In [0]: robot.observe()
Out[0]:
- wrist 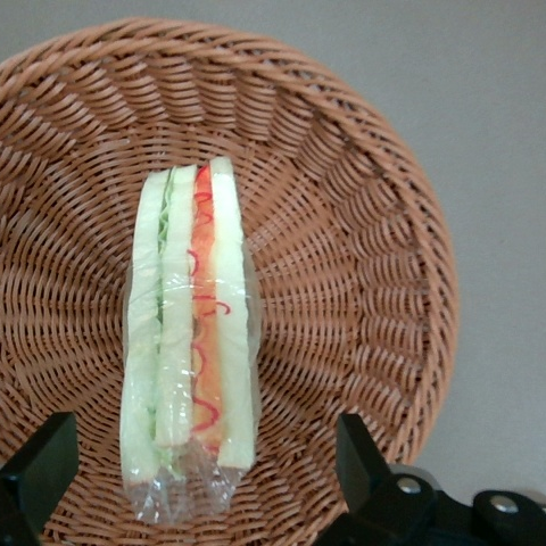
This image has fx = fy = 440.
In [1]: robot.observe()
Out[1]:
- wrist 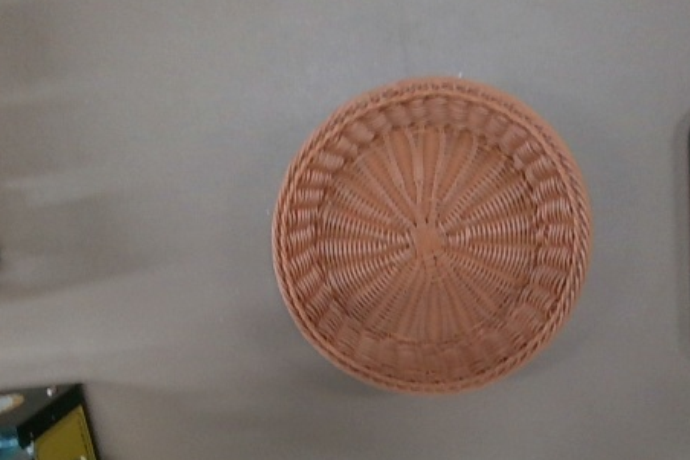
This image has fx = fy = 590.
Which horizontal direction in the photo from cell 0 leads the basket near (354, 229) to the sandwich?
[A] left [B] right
A
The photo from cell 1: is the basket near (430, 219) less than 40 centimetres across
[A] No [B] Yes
B
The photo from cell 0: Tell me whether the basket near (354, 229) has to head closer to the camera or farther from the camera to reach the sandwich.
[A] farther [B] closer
B
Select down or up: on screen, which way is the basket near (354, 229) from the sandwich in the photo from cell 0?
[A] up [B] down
A
